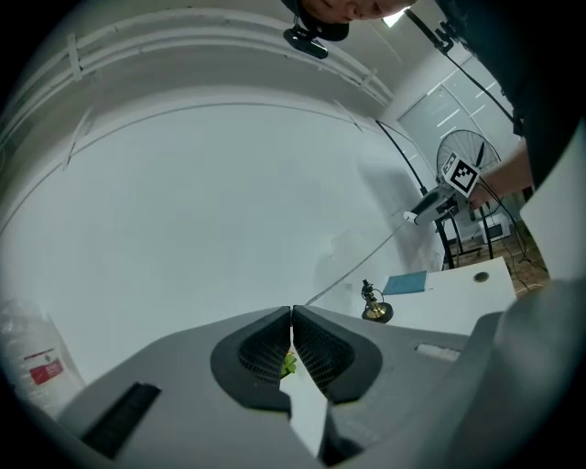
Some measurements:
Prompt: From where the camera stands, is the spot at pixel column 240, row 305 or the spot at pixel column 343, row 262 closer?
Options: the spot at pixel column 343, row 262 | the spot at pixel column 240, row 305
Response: the spot at pixel column 240, row 305

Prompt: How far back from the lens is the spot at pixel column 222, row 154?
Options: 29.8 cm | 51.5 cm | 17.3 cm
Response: 51.5 cm

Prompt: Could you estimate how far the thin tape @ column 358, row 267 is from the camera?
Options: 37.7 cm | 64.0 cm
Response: 64.0 cm

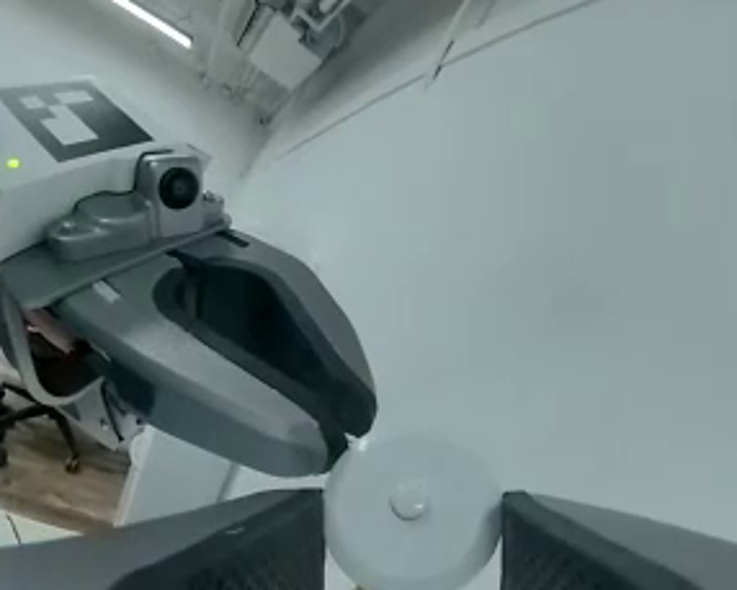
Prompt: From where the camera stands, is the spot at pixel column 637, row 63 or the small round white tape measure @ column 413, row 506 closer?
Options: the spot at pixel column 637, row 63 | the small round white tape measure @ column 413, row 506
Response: the small round white tape measure @ column 413, row 506

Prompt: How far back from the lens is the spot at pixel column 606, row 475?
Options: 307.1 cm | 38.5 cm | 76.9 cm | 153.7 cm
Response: 38.5 cm

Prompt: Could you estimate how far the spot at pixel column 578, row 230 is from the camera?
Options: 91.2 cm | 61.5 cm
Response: 61.5 cm

